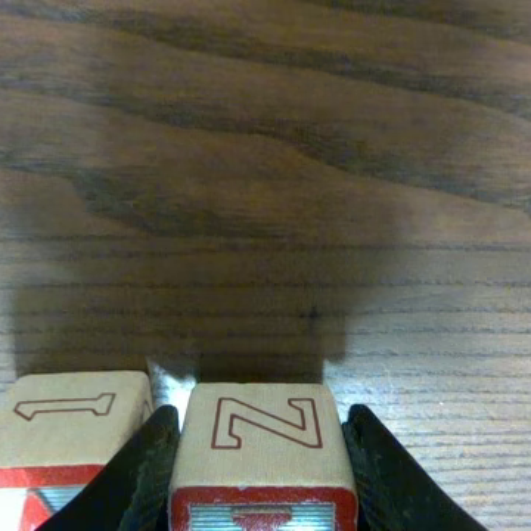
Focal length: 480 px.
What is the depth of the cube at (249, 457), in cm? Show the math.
True size ≈ 2.8 cm
Endpoints: (177, 457), (347, 457)
Size in the image = 347 - 177 = 170 px
Depth = focal length · true size / size in the image = 480 · 2.8 / 170 = 7.9 cm
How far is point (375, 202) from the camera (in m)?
0.10
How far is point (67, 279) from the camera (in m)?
0.10
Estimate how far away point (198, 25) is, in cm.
8.5
